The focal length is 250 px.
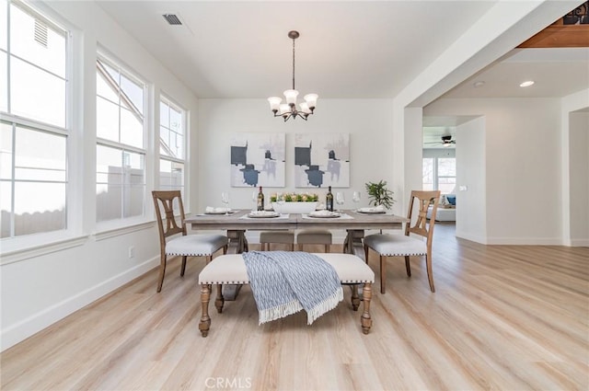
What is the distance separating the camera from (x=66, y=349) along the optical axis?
152 centimetres

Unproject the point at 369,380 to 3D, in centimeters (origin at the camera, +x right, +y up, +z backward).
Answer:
(38, -93, -127)

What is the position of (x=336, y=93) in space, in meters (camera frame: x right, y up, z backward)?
(0.71, 1.73, -4.26)

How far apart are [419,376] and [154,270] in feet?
9.58

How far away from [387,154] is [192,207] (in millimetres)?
3619

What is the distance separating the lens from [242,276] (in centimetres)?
163

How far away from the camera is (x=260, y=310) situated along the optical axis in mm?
1608

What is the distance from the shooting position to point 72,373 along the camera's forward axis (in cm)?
131

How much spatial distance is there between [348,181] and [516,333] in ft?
10.2

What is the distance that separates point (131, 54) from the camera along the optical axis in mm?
2740

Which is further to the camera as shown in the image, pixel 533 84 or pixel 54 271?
pixel 533 84

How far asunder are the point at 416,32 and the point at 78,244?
3710 millimetres

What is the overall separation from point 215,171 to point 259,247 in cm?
160

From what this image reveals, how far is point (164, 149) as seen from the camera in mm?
3605

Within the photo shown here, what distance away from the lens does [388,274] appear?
9.57ft

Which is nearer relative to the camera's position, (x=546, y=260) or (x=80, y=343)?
(x=80, y=343)

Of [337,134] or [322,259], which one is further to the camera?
[337,134]

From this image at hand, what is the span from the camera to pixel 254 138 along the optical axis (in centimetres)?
453

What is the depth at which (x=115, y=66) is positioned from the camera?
2629 millimetres

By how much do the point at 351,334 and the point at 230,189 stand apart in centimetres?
349

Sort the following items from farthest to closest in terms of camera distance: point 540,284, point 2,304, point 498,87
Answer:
1. point 498,87
2. point 540,284
3. point 2,304

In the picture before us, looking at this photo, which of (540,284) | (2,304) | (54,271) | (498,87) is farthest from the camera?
(498,87)

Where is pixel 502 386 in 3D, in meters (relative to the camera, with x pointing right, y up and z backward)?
(1.02, -0.94, -1.23)
